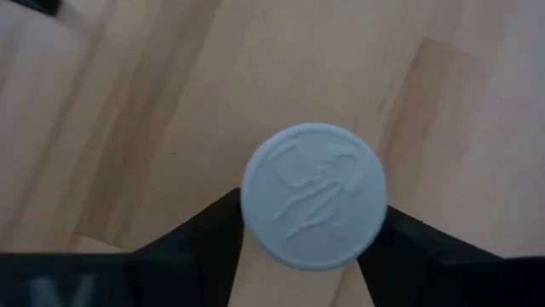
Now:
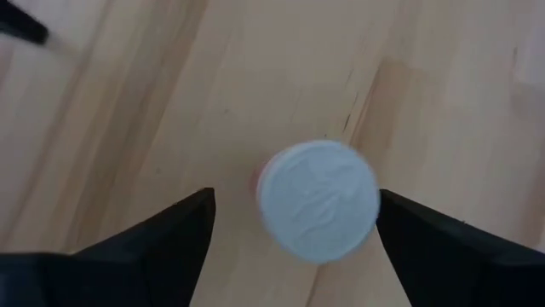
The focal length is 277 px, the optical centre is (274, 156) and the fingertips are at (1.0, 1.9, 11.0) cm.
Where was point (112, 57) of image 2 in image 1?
[128, 29]
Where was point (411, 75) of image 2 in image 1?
[455, 58]
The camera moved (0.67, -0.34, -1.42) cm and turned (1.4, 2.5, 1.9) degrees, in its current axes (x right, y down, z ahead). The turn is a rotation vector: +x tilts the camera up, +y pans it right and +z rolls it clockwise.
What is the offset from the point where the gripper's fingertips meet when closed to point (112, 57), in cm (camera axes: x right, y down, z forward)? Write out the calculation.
Match in image 1: (128, 29)
Lens distortion: small
Without the rotation = (128, 29) rotated by (-1.4, -2.5, -1.9) degrees = (110, 39)
Parallax in y = 39 − 57 = -18 px
Pixels from centre = 39 − 156 = -117 px
Depth = (focal length × move down − pixels from centre × move ahead) / parallax = (277 × (-0.34) − (-117) × (-1.42)) / (-18) = (-94.18 − 166.14) / (-18) = -260.32 / (-18) = 14.5 cm
Right of the camera = (x − centre x) × depth / focal length = (112 − 274) × 14.5 / 277 = -8.5 cm
Down from the camera = (y − centre y) × depth / focal length = (57 − 156) × 14.5 / 277 = -5.2 cm
From the fingertips = (right, down, depth) − fingertips = (-8.5, -5.2, 14.5) − (1.0, 1.9, 11.0) = (-9.5, -7.1, 3.5) cm
Between the fingers? no
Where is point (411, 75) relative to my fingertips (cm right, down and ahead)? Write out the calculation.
Match in image 1: (455, 58)
Lens distortion: small
Without the rotation = (455, 58) rotated by (-1.4, -2.5, -1.9) degrees = (434, 63)
Parallax in x = 434 − 411 = 23 px
Pixels from centre = 434 − 274 = 160 px
Depth = (focal length × move right − pixels from centre × move ahead) / parallax = (277 × 0.67 − 160 × (-1.42)) / 23 = (185.59 − (-227.2)) / 23 = 412.79 / 23 = 17.9 cm
Right of the camera = (x − centre x) × depth / focal length = (411 − 274) × 17.9 / 277 = 8.9 cm
Down from the camera = (y − centre y) × depth / focal length = (75 − 156) × 17.9 / 277 = -5.2 cm
From the fingertips = (right, down, depth) − fingertips = (8.9, -5.2, 17.9) − (1.0, 1.9, 11.0) = (7.9, -7.1, 6.9) cm
Between the fingers? no
